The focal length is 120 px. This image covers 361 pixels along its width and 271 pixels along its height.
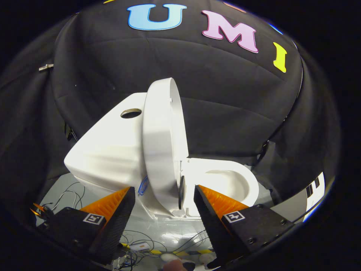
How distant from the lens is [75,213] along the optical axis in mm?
48

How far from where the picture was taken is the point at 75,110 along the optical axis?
0.59 meters

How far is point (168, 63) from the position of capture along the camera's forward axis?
1.775 ft

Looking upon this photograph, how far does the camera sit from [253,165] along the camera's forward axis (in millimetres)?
1124

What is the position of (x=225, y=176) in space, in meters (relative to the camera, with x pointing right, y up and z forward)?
(0.246, -0.244, 0.597)

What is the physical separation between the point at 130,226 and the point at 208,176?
0.55m

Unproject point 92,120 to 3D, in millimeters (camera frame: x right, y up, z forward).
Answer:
(-615, 130, 705)

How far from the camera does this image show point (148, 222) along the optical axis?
1.666 feet

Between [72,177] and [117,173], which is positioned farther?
[72,177]

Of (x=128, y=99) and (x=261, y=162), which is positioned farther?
(x=261, y=162)

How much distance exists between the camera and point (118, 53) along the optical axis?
0.45 m

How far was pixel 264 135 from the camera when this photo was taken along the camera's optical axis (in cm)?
92.6

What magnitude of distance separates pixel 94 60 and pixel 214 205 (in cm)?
84.3

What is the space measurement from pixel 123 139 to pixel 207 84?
2.050 ft

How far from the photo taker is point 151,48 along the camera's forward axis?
1.549 feet

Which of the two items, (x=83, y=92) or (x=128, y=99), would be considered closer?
(x=128, y=99)

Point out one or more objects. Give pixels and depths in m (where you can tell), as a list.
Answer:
- pale grey floor (161, 231): 0.474 m
- white toilet (108, 158): 0.148 m
- yellow-and-black striped strip (180, 253)

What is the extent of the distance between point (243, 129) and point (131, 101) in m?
0.84
